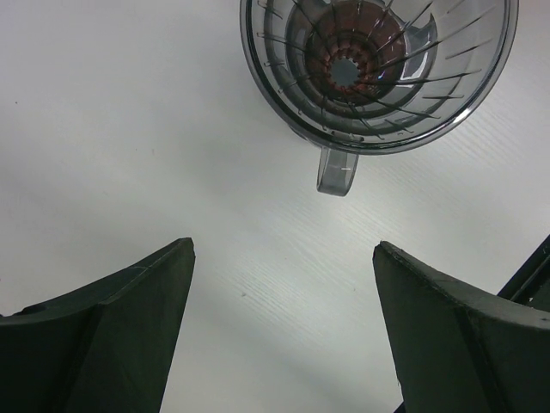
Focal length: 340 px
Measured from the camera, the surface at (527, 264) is 35.0 cm away.
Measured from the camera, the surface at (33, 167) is 35.4 cm away.
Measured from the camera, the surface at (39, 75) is 33.9 cm away.
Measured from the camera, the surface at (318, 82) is 18.3 cm away.
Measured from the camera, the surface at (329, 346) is 37.1 cm away.
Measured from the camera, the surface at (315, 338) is 37.0 cm away.
